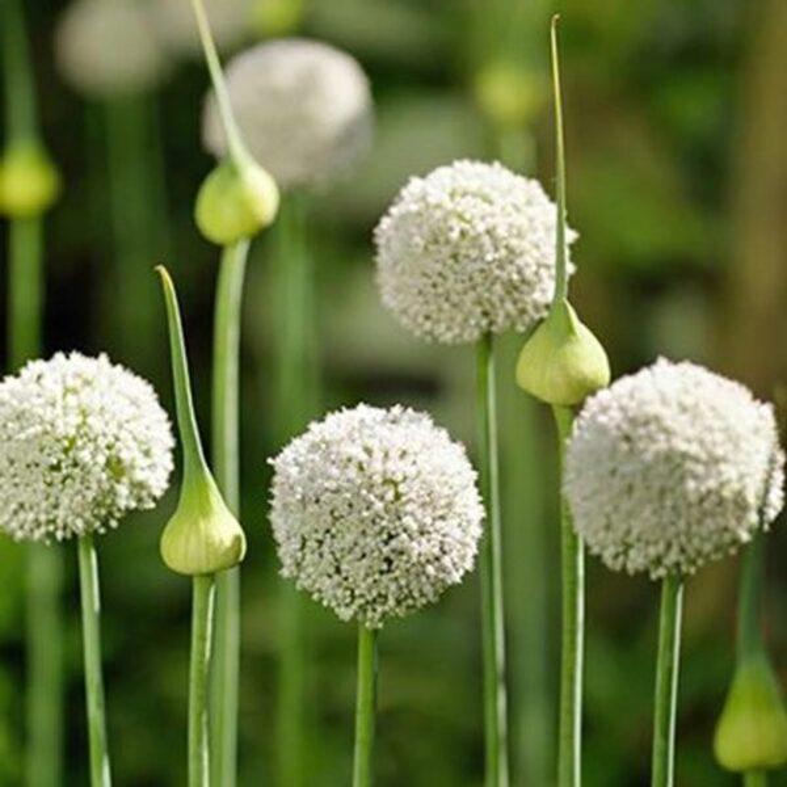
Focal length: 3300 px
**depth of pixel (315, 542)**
97.4 centimetres

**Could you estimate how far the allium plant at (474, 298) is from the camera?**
106.0 centimetres

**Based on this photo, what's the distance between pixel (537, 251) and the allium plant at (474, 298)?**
2.8 centimetres

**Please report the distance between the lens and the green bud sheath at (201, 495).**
98.7 centimetres

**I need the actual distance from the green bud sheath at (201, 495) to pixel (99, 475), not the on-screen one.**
3.8 centimetres

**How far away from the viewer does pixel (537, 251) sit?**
107.0 centimetres

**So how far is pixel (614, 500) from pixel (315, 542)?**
9.9 centimetres

